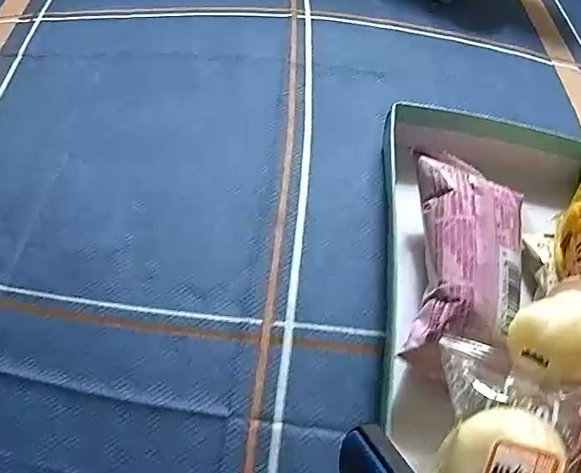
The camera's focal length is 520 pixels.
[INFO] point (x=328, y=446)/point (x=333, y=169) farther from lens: Point (x=333, y=169)
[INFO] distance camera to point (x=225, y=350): 8.6 inches
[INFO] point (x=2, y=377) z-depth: 7.9 inches
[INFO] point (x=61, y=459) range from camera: 7.3 inches
